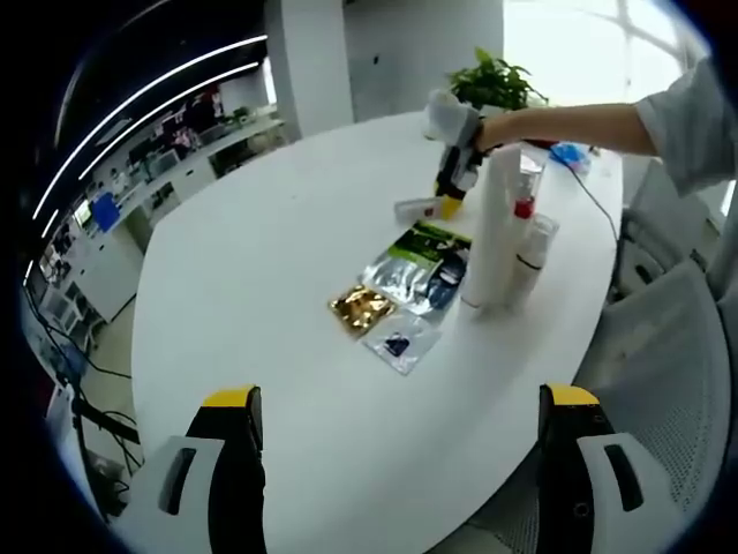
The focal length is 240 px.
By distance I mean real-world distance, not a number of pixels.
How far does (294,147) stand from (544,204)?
921 millimetres

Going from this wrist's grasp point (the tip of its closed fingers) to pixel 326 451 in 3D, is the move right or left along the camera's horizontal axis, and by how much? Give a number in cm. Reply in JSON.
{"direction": "left", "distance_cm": 5.9}

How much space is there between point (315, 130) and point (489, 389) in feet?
9.226

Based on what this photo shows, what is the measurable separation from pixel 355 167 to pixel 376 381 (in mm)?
532

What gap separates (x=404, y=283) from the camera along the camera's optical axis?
0.304 meters

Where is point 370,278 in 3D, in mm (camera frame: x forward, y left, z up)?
(315, 29, 7)

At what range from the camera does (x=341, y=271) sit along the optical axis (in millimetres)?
329

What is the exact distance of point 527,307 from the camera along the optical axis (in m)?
0.268

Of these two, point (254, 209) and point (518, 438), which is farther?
point (254, 209)

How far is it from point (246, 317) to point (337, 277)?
14.1 centimetres

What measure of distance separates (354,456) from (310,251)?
0.293 meters

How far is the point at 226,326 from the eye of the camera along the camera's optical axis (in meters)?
0.279

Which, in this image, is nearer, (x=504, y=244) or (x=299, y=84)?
(x=504, y=244)

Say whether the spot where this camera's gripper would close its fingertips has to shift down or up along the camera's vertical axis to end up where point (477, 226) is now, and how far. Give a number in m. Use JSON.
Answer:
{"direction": "up", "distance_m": 0.094}

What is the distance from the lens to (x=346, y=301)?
293 millimetres

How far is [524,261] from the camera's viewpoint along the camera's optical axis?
8.17 inches

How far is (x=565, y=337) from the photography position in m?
0.235

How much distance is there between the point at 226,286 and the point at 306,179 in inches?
14.11

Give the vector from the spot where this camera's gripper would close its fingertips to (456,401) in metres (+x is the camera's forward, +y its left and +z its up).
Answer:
(0.084, -0.062, -0.060)

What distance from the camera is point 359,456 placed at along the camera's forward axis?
178 mm

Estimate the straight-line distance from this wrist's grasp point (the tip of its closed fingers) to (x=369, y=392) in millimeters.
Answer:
112

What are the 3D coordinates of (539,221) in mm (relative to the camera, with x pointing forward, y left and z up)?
(187, -131, 57)

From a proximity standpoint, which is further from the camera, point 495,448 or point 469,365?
point 469,365

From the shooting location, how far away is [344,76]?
191.7cm

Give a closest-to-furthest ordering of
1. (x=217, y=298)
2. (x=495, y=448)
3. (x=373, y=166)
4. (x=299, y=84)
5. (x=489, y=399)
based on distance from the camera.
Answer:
(x=495, y=448) < (x=489, y=399) < (x=217, y=298) < (x=373, y=166) < (x=299, y=84)

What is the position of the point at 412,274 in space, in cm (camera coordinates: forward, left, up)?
(31.3, -2.4, 1.3)

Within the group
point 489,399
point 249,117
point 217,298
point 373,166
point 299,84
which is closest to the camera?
point 489,399
